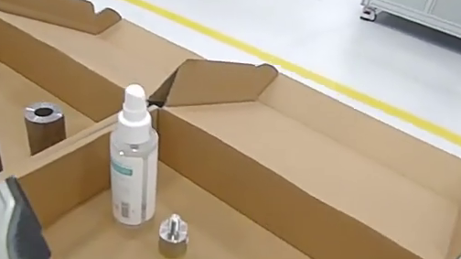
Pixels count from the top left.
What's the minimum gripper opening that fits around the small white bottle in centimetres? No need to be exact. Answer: 4 cm
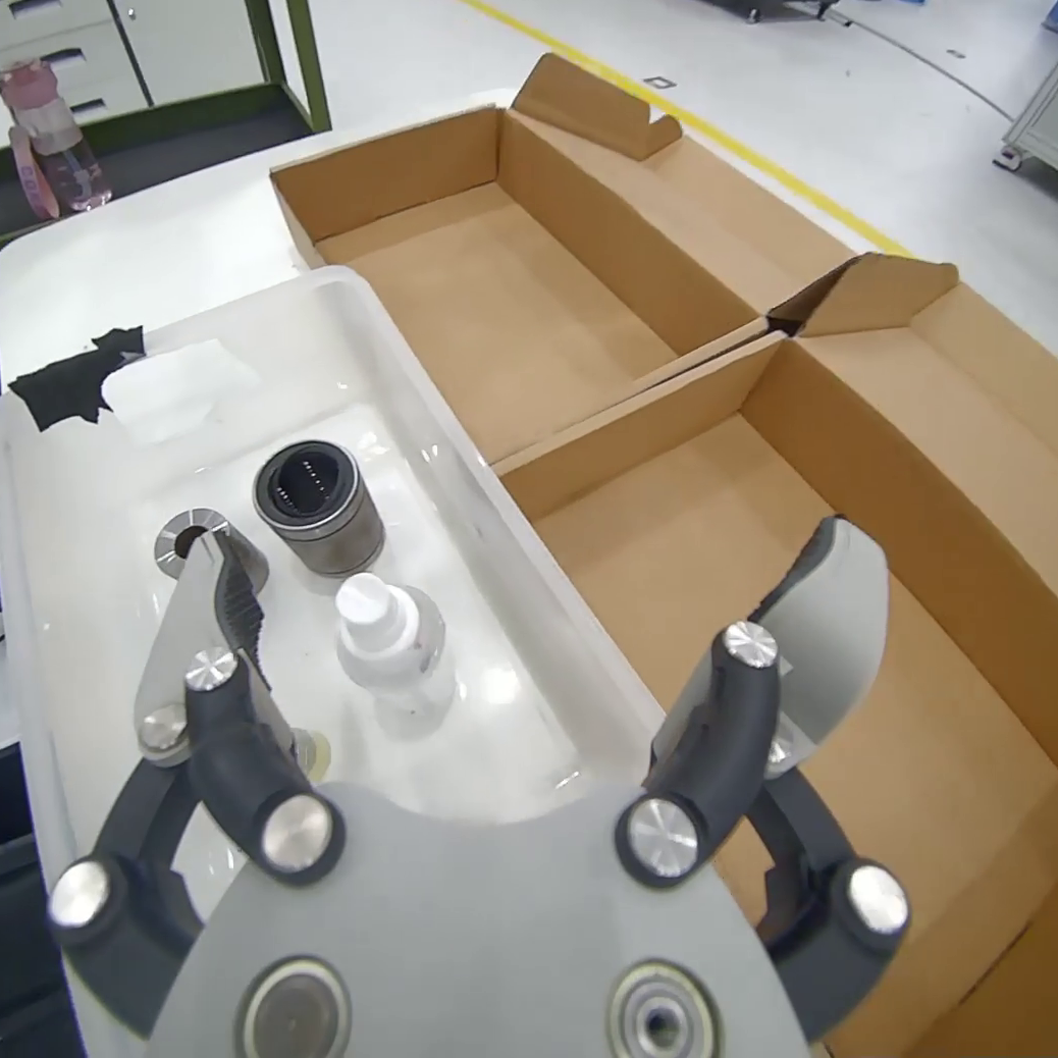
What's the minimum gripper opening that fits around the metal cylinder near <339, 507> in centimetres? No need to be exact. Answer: 5 cm
